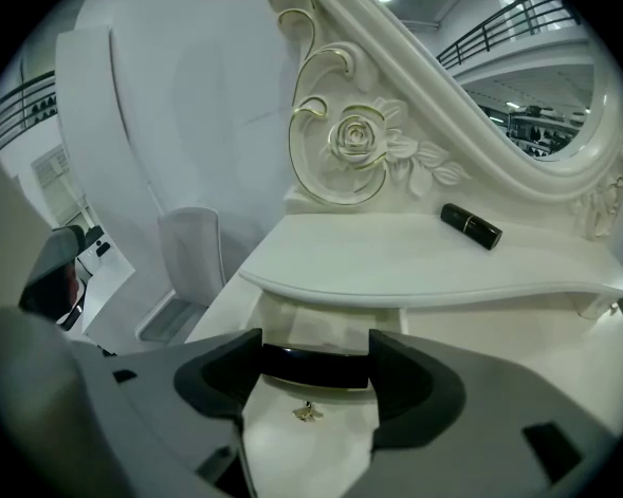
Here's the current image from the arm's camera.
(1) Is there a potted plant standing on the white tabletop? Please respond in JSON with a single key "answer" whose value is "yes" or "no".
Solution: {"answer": "no"}
(2) I'd like the distance from the camera to the open drawer near (x=317, y=326). Measure in centimetres. Digits only.
Solution: 18.2
(3) what is distance of the table near (x=400, y=265) to the camera
Measure in centimetres. Digits only.
Solution: 12.7
(4) Is the vanity near (x=431, y=265) at less than 20 centimetres from the camera?
Solution: Yes
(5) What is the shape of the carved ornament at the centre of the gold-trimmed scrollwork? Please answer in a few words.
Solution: A rose blossom
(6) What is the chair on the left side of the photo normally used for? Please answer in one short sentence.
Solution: It is normally used for sitting.
